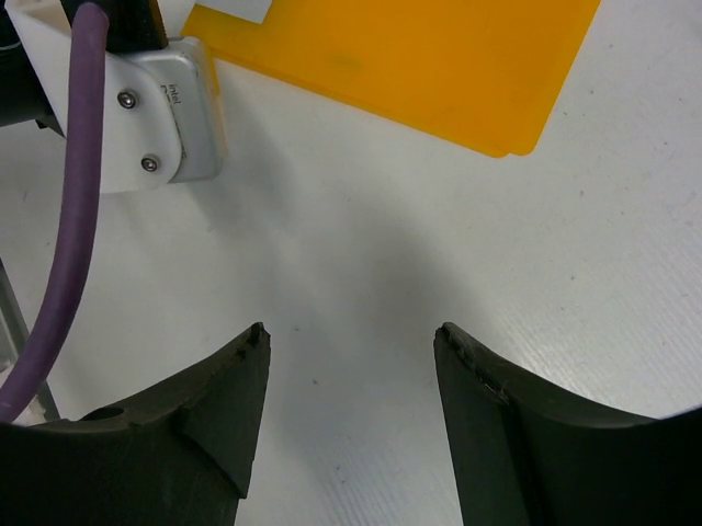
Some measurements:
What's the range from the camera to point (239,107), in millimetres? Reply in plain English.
Maybe 275 millimeters.
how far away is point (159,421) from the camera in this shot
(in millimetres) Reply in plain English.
70 millimeters or so.
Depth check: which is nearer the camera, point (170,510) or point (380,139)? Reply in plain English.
Point (170,510) is nearer the lens.
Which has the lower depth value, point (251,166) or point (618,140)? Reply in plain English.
It looks like point (618,140) is nearer.
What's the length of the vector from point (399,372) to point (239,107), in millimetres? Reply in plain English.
roughly 190 millimeters
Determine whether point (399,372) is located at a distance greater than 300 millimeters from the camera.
No
